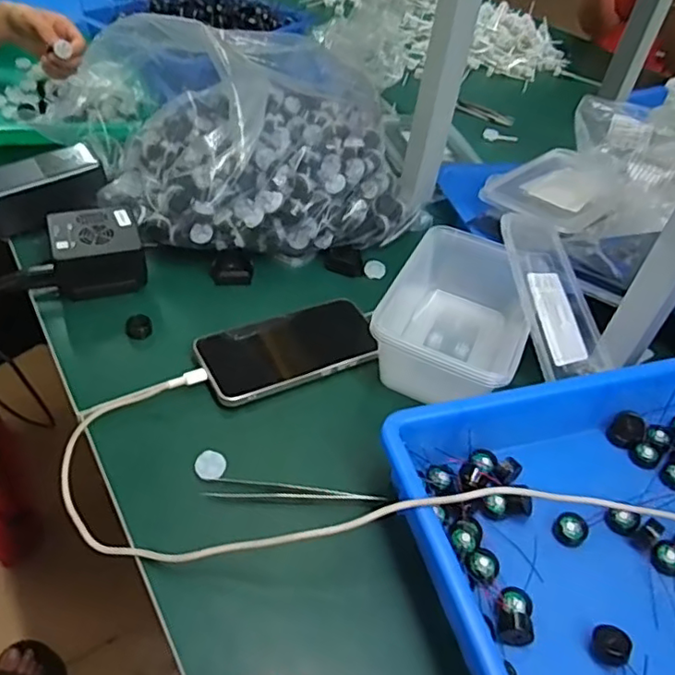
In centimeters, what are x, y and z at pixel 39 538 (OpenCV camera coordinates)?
(-51.6, 34.8, 102.8)

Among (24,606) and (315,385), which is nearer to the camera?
(315,385)

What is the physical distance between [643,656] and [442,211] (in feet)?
1.69

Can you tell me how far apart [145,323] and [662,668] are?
1.463ft

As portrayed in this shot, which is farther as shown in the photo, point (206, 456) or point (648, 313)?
point (648, 313)

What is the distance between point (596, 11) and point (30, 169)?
1152mm

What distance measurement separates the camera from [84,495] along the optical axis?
1.365ft

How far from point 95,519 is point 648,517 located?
1.235 feet

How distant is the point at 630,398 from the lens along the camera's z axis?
46.9cm

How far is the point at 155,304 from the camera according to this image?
1.816 feet

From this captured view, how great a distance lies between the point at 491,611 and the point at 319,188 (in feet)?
1.32

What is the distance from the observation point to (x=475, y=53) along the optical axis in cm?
111.8

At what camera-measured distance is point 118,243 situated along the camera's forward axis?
0.53 metres

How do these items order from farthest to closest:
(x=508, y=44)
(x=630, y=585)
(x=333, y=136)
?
(x=508, y=44) > (x=333, y=136) > (x=630, y=585)

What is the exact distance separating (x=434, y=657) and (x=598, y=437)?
22.9cm

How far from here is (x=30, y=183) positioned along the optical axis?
579 mm

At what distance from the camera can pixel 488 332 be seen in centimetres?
55.5

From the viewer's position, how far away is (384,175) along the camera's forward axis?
2.134ft

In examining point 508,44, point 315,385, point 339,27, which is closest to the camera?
point 315,385

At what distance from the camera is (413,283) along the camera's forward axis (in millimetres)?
546

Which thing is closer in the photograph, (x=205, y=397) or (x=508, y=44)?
(x=205, y=397)

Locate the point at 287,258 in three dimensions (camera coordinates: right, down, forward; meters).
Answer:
(-0.052, -0.083, 0.617)

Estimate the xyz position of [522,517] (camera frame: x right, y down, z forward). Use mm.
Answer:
(129, 126, 422)
